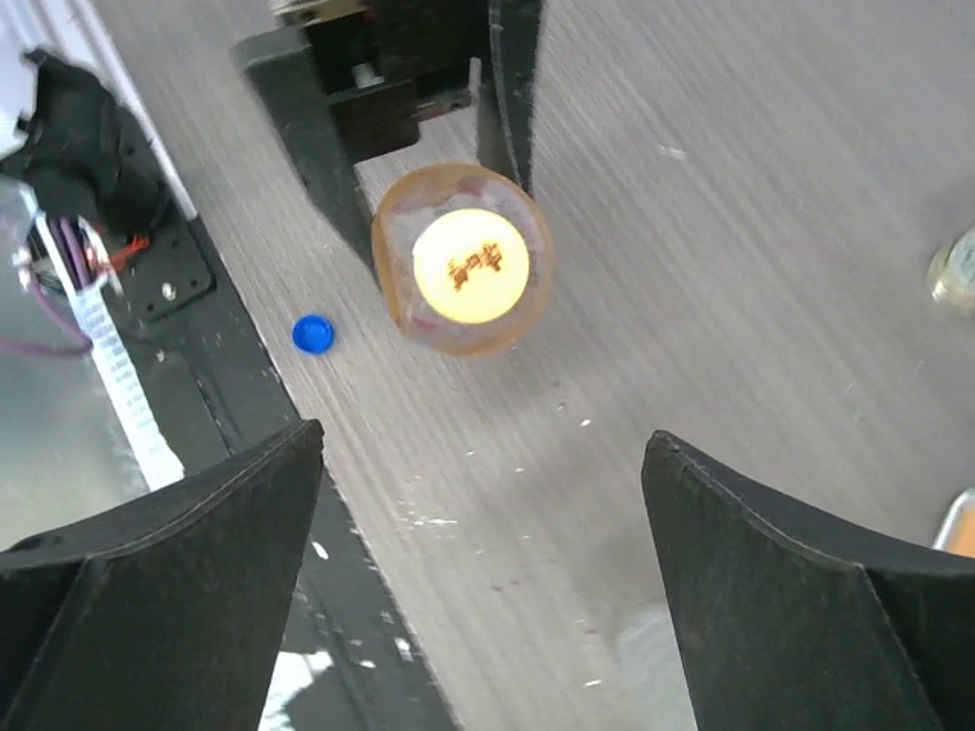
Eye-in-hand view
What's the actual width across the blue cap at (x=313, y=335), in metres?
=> 0.033 metres
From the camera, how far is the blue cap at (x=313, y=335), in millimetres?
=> 474 millimetres
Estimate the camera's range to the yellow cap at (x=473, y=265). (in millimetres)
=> 154 millimetres
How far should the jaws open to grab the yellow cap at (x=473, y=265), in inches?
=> 1.2 inches
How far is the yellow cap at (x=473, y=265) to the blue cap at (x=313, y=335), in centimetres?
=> 34.8 centimetres
